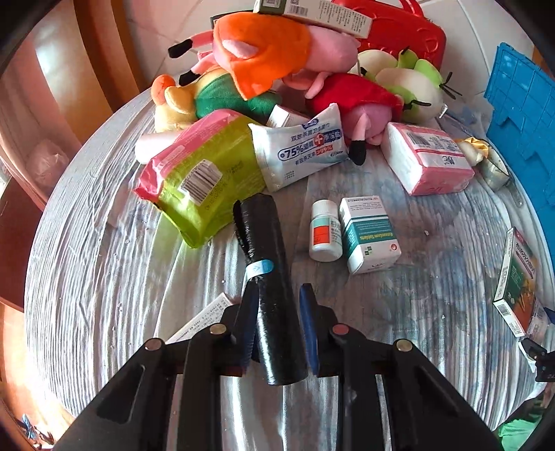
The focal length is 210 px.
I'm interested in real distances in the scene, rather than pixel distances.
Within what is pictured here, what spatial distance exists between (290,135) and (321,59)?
10.5 centimetres

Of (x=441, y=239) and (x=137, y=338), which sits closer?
(x=137, y=338)

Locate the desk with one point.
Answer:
(104, 278)

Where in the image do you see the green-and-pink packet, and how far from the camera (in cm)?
(201, 177), 15.9 cm

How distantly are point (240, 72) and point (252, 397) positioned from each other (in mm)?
256

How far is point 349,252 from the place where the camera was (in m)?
0.15

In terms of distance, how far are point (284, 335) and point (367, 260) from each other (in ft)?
0.24

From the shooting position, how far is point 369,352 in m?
0.07

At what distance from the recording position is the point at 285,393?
12.1 cm

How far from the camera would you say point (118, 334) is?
0.453 feet

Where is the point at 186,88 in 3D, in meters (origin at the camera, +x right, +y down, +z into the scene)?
(-0.109, -0.173, 0.192)

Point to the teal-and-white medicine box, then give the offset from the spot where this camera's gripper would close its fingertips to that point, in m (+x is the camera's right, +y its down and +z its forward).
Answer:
(369, 234), offset (0.065, -0.035, 0.011)

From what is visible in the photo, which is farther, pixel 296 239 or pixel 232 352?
pixel 296 239

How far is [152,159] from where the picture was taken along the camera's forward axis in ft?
0.53

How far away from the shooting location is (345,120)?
19.1 cm

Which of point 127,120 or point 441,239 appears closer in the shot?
point 441,239

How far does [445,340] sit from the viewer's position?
0.418 ft

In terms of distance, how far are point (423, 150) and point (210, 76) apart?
0.24 meters

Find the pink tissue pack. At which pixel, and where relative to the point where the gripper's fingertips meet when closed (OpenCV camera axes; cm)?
(428, 158), offset (15.2, -11.2, 3.6)

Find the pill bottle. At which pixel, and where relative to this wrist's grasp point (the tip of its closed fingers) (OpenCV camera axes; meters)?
[325,231], offset (0.035, -0.038, 0.023)

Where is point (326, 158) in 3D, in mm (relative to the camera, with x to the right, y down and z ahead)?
(48, -76, 201)

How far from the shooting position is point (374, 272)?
0.530ft
